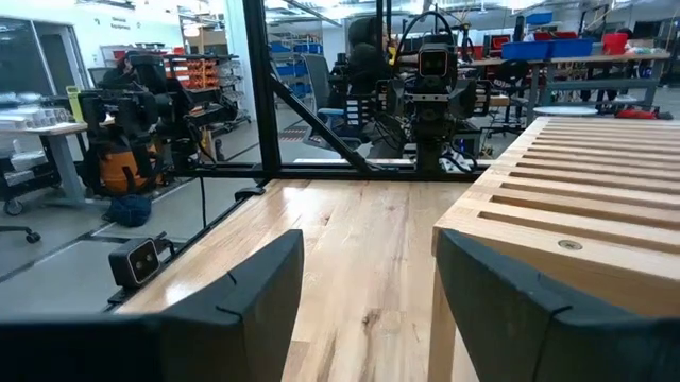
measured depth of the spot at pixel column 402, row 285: 402 mm.
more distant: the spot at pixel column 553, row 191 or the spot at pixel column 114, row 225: The spot at pixel column 114, row 225.
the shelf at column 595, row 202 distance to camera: 201 mm.
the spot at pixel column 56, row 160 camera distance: 2743 mm.
